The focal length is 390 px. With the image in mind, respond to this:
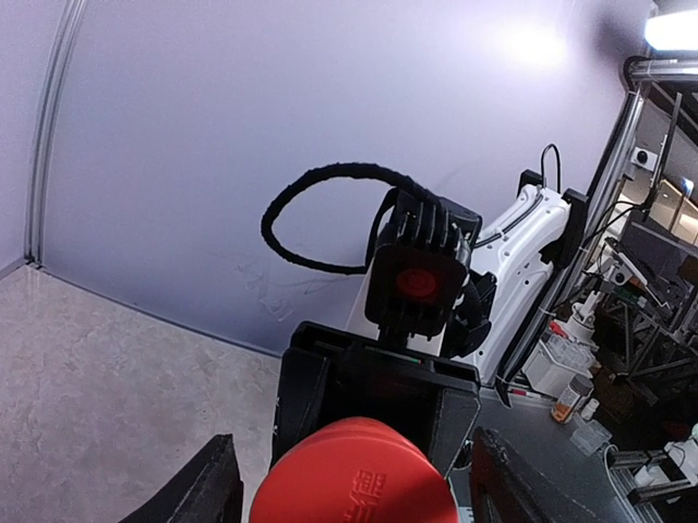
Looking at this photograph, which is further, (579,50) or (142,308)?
(142,308)

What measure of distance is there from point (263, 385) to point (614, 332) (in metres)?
4.126

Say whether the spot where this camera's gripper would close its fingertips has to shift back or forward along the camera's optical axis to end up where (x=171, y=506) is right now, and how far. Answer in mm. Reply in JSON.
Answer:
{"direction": "back", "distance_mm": 36}

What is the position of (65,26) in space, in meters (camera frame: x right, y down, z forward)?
(-0.496, -0.411, 0.453)

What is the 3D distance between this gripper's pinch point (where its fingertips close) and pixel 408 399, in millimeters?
88

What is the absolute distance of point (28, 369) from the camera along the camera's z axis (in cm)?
36.9

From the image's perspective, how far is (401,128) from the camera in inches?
23.30

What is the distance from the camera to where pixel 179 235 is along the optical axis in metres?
0.632

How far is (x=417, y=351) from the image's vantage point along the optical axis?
195mm

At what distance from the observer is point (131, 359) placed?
48.5 cm

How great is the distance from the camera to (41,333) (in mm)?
434

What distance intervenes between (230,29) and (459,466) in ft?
2.511

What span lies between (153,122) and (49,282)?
338 millimetres

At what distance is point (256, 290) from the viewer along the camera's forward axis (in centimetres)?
67.7

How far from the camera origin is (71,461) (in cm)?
30.0

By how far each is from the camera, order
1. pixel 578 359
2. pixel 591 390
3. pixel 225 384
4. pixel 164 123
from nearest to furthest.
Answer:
pixel 225 384, pixel 164 123, pixel 591 390, pixel 578 359

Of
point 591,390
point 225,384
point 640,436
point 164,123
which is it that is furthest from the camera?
point 640,436

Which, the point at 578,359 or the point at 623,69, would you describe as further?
the point at 578,359

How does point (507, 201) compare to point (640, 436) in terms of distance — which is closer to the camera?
point (507, 201)

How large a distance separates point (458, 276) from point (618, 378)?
3.834 m

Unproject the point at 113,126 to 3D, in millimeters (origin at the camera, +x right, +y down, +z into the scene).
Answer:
(-409, -234, 553)

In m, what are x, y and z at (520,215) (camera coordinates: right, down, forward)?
(0.180, -0.049, 0.379)

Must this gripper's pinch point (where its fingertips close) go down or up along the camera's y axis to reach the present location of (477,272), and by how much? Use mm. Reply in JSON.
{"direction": "up", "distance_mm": 41}

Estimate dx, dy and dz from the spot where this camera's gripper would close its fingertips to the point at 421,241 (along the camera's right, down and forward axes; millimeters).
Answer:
(24, -58, 41)

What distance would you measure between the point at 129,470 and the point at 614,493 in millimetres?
808

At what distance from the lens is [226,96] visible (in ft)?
1.823

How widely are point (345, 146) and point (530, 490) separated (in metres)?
0.585
